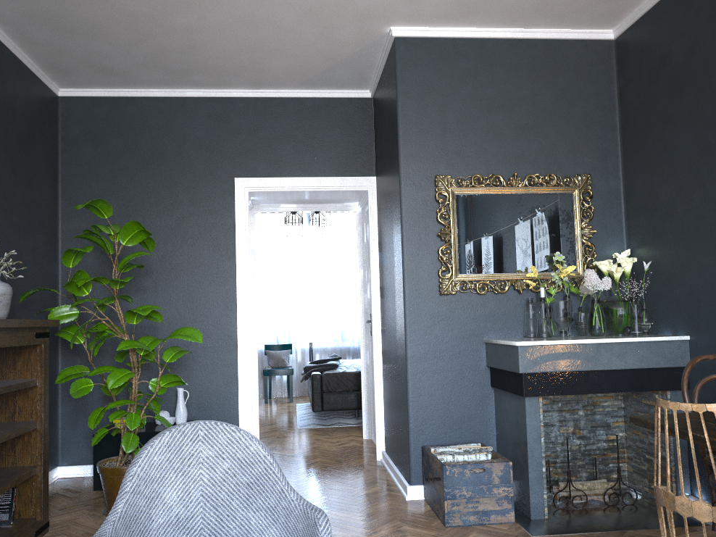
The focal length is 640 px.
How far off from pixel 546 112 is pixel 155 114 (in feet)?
9.85

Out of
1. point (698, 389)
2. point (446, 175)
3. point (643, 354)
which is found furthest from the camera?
point (446, 175)

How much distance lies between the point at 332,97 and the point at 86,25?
1.96m

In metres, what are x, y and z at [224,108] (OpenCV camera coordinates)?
(-1.08, -1.29, 5.20)

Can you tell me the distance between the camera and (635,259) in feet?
13.1

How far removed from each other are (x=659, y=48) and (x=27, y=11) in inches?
148

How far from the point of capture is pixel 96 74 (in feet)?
15.7

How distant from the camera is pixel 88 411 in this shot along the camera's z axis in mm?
4899

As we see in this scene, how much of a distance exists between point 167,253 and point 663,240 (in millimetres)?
3535

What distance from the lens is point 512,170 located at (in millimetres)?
4213

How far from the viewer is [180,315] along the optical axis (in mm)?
5027

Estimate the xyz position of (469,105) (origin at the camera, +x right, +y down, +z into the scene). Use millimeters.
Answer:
(728, -1066, 4221)

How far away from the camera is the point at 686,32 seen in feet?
11.7

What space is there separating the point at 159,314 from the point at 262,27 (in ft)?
6.45

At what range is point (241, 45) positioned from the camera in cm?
438

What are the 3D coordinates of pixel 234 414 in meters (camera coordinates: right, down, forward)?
(-0.97, 1.15, 5.01)

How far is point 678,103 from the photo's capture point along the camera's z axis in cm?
366

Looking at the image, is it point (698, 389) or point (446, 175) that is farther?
point (446, 175)

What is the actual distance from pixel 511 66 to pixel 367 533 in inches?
120

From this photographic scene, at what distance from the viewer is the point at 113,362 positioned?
4949 mm

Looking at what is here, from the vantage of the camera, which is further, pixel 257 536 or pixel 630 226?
pixel 630 226

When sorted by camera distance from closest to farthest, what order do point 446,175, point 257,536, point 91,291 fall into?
point 257,536
point 446,175
point 91,291

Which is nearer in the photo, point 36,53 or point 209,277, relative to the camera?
point 36,53
